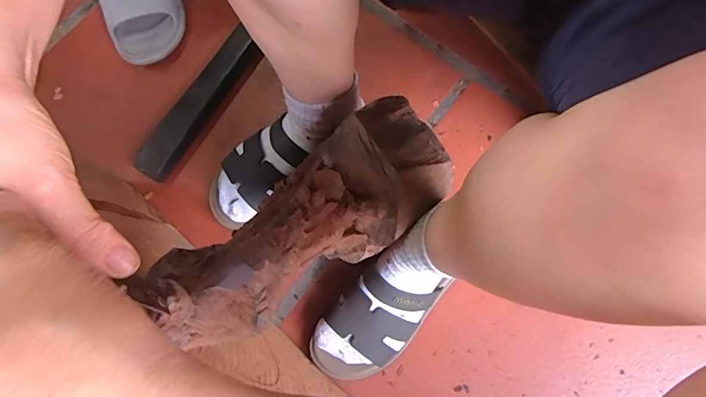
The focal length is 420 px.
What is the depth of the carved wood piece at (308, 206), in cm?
35.7
